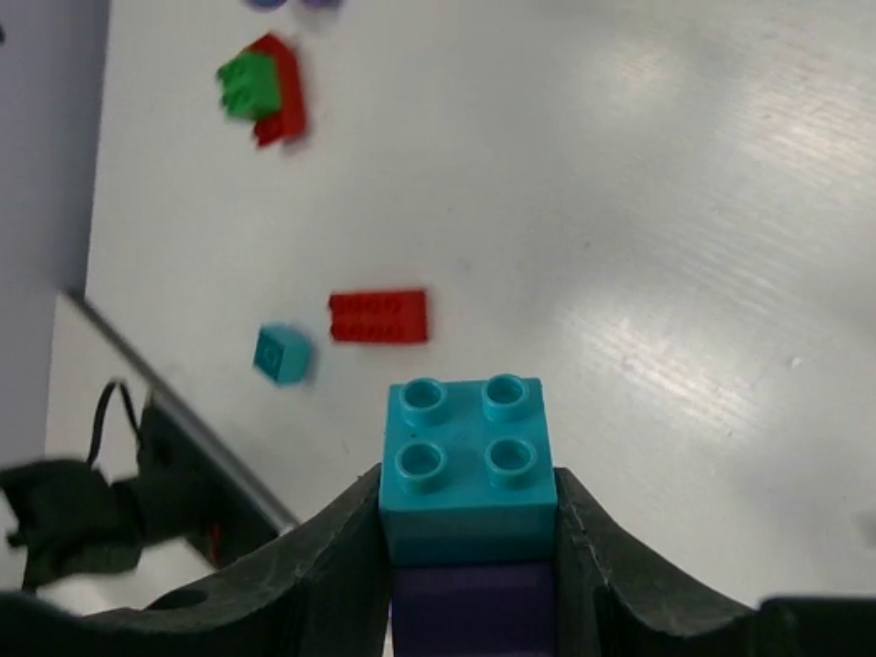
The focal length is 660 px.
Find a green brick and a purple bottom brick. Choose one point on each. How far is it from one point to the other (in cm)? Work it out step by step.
Green brick: pixel (247, 76), depth ≈ 39.0 cm
Purple bottom brick: pixel (474, 624), depth ≈ 12.1 cm
Gap across the image ≈ 27.6 cm
Depth gap = 39.0 - 12.1 = 26.9 cm
Total distance = sqrt(gap across the image^2 + depth gap^2) = sqrt(27.6^2 + 26.9^2) = 38.5 cm
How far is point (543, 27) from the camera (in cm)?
30.7
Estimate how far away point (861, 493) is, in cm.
25.6
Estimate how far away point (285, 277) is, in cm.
45.4
